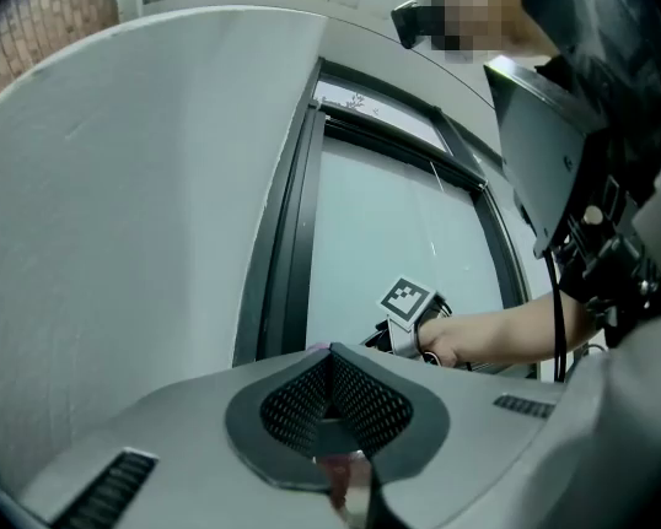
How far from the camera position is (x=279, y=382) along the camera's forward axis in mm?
68

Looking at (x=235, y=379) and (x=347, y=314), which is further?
(x=347, y=314)

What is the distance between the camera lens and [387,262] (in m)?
0.460

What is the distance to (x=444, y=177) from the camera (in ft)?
2.251

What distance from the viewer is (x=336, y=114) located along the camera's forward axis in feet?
1.640

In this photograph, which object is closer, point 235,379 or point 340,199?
point 235,379

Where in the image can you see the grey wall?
[117,215]

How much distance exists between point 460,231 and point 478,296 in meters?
0.247

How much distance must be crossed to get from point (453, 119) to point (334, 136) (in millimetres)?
1312

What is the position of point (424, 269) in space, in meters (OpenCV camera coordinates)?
(0.264, 0.015, 0.490)

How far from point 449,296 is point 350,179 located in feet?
1.488

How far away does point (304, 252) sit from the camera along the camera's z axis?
31.5 centimetres

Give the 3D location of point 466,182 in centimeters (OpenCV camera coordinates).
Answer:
(61.8, -37.0, 69.2)

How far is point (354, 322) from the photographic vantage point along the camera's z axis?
38.0cm

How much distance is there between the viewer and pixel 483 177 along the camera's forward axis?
2.230 feet

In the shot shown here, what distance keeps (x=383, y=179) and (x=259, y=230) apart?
473 millimetres

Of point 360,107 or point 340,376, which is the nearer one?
point 340,376

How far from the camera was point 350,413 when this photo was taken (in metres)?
0.085
